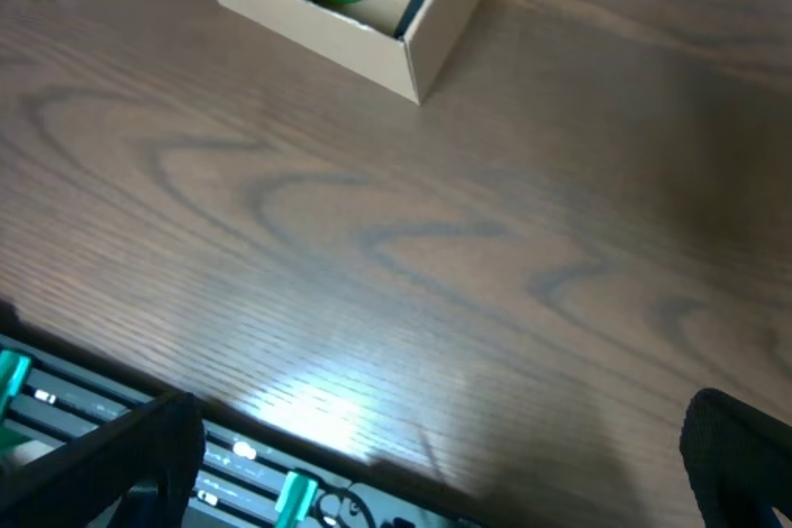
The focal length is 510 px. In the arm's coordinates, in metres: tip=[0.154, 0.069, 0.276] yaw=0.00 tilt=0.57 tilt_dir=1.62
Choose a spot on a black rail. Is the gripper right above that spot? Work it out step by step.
Black rail: at (38, 420)
Spot straight below the gripper: (453, 346)
Offset right in the picture ≈ -0.306 m
Offset up in the picture ≈ -0.057 m
Picture right, in the arm's axes = (cos(yaw), sin(yaw)) = (cos(0.00), sin(0.00)) = (1.000, 0.000)
Picture up, in the arm's axes = (-sin(yaw), cos(yaw)) = (0.000, 1.000)
Move = offset right × picture right + offset up × picture up = -0.306 × (1.000, 0.000) + (-0.057) × (0.000, 1.000) = (-0.306, -0.057) m
Goal = tip + move = (0.154, 0.069) + (-0.306, -0.057) = (-0.152, 0.012) m
Distance to move = √((-0.306)² + (-0.057)²) = 0.311 m
Lined up (within 0.02 m)? 0.311 ≥ 0.02, so no
